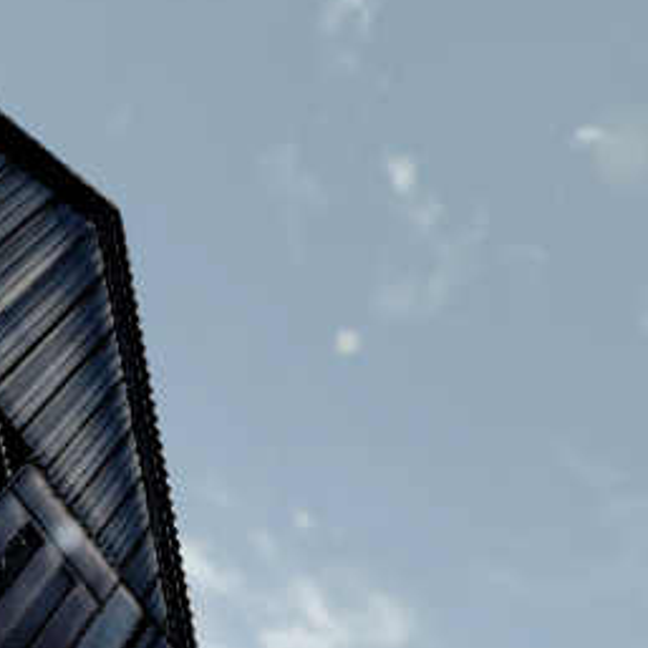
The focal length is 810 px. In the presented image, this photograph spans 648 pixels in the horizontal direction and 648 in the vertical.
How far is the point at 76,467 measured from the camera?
20.0 m

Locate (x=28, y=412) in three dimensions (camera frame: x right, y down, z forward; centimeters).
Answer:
(-738, 220, 1893)

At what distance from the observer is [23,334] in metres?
19.1

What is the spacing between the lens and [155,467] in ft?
73.5

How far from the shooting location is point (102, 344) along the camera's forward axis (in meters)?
21.3

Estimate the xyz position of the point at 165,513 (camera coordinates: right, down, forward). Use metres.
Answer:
(-4.78, 5.56, 22.57)

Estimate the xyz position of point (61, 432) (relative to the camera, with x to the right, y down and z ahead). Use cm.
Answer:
(-684, 281, 1974)

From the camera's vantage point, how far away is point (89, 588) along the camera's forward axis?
1969cm

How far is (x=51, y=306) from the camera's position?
65.3ft

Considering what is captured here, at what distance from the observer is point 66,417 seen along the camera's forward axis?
65.4 feet

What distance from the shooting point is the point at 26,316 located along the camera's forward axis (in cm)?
1918

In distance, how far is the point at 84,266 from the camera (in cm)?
2101
